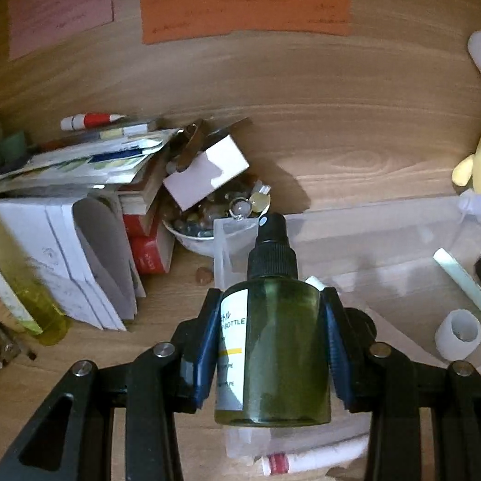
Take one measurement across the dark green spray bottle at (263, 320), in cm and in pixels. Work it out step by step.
Actual size: about 3.4 cm
Edge pixels: (221, 320), (319, 320)
Size in the image = 319 - 221 = 98 px
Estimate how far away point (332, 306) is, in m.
0.100
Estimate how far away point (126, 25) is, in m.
0.201
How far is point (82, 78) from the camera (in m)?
0.222
